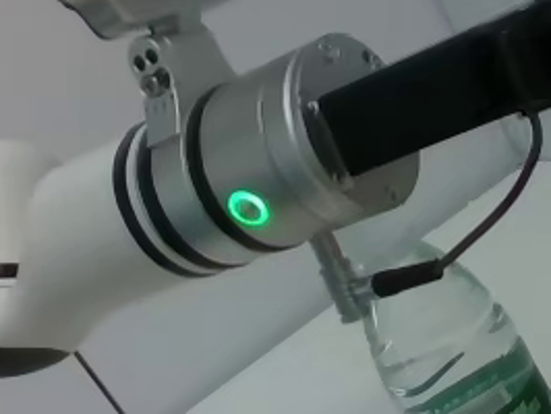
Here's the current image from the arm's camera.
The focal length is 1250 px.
Which is more close to camera, point (148,344) or point (67,317)?
Point (67,317)
I'd like the distance from the camera to point (156,98). No need to be exact.
42 cm
Where along the depth axis is point (65,292), counting from the camera? No need to be exact.
46 cm
Tell me how far into the scene point (106,294) sits, measured from the camera. No need to be exact.
45 cm
Guess how far point (40,276) is from the lens. No need to be exact.
46 cm
Does the gap between the lens and point (502,365) exceed 20 cm?
Yes
